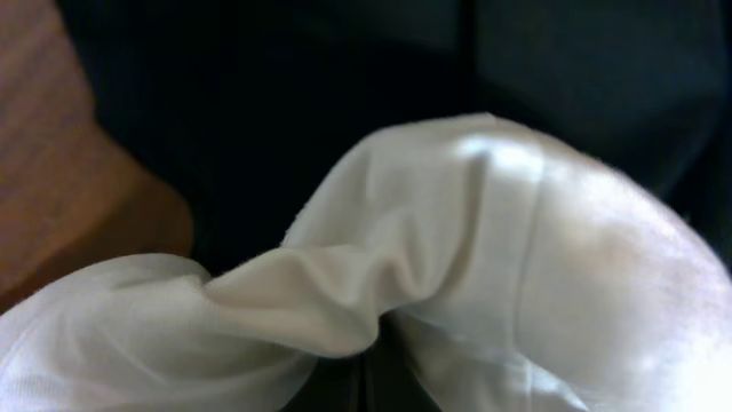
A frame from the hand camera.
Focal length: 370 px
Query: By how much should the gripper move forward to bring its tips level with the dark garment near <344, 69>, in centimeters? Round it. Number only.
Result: 4
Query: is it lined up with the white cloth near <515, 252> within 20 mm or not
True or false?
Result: False
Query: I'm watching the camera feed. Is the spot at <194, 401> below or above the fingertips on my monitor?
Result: Below
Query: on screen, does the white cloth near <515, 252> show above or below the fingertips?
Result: Above
